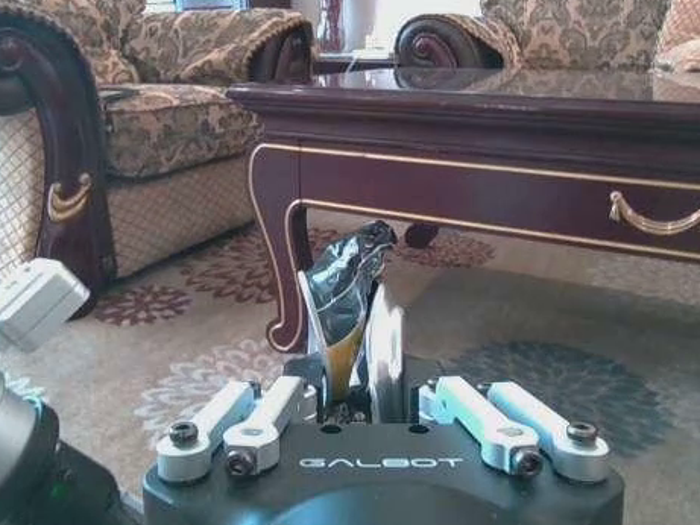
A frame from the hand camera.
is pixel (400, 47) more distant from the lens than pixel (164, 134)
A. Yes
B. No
A. Yes
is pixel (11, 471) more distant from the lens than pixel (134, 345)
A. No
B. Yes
A. No
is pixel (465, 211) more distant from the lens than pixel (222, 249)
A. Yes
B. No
B. No
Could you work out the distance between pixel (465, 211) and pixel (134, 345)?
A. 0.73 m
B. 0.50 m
A. 0.73 m
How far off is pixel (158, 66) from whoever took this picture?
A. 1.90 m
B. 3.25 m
A. 1.90 m
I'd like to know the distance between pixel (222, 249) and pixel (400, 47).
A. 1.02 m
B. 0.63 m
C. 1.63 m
A. 1.02 m
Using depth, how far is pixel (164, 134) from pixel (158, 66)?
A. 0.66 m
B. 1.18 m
A. 0.66 m
